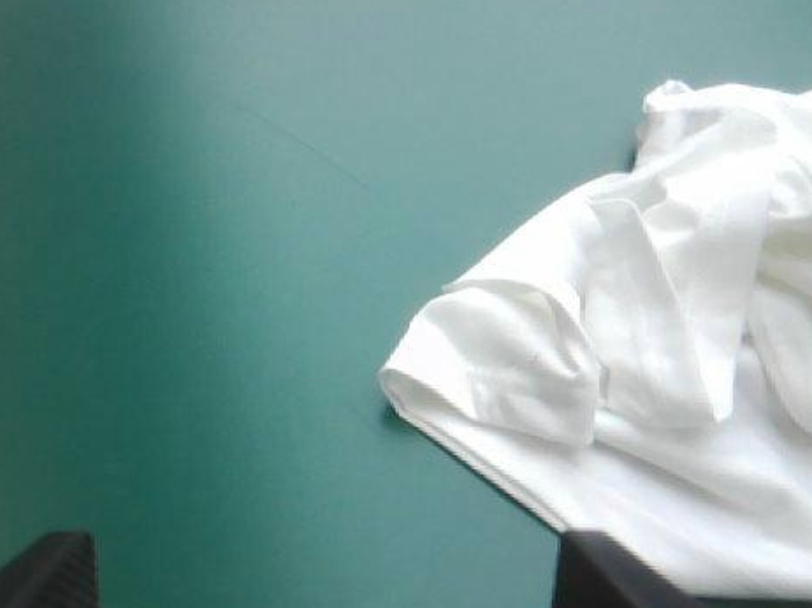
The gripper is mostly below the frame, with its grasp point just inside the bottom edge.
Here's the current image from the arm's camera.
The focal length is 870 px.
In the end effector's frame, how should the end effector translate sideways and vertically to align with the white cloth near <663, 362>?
0.137 metres right; 0.052 metres down

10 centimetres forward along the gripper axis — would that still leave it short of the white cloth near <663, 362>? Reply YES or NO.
YES

